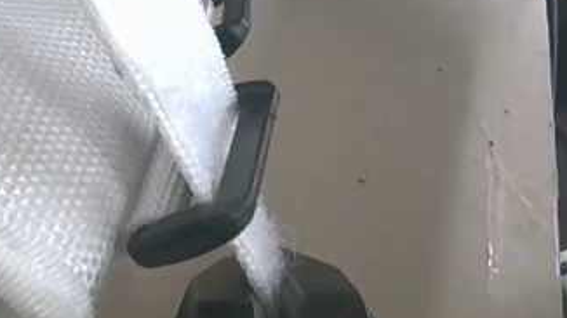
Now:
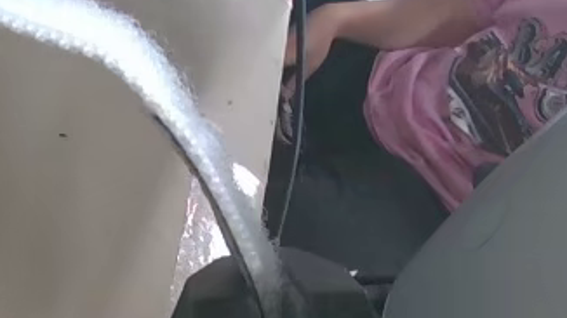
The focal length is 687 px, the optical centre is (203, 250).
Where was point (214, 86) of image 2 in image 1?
[487, 97]
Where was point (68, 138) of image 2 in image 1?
[367, 189]
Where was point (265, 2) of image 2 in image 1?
out of view
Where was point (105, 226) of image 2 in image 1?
[416, 277]
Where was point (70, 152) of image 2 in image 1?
[371, 203]
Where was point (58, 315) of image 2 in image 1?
out of view
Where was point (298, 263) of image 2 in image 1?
on the gripper
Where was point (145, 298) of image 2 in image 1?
out of view
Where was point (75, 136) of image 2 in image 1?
[373, 185]
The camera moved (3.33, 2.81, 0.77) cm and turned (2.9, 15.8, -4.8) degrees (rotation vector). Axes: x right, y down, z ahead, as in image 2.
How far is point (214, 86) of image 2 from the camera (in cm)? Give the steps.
In image 1: (487, 97)
Lens distortion: small
With the camera's turn undone = (487, 97) rotated by (-2.9, -15.8, 4.8) degrees = (291, 158)
Shift in x = 291 − 214 = 77 px
Pixels from centre = 291 − 203 = 88 px
Depth = (focal length × move right − pixels from centre × move ahead) / shift = (687 × 3.33 − 88 × 0.77) / 77 = (2287.71 − 67.76) / 77 = 2219.95 / 77 = 28.8 cm
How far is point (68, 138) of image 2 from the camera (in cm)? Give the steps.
In image 1: (367, 189)
Lens distortion: small
With the camera's turn undone = (367, 189) rotated by (-2.9, -15.8, 4.8) degrees = (177, 231)
Shift in x = 177 − 68 = 109 px
Pixels from centre = 177 − 203 = -26 px
Depth = (focal length × move right − pixels from centre × move ahead) / shift = (687 × 3.33 − (-26) × 0.77) / 109 = (2287.71 − (-20.02)) / 109 = 2307.73 / 109 = 21.2 cm
